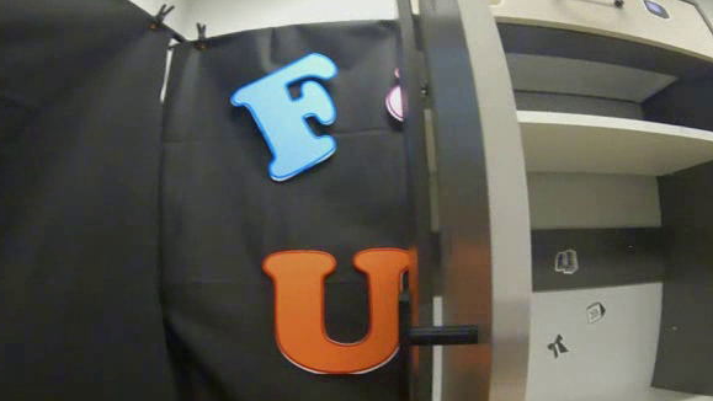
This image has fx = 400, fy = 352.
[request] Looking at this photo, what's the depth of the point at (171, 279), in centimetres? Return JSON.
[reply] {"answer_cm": 77.2}
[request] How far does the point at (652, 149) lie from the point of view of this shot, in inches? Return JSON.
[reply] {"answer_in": 16.9}
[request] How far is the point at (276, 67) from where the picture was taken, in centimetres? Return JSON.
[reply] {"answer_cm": 90.6}
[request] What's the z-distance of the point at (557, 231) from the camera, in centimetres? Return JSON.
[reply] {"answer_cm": 60.3}
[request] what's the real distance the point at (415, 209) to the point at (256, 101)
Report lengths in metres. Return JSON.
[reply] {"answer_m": 0.657}
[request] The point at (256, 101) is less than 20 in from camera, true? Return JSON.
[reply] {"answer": false}
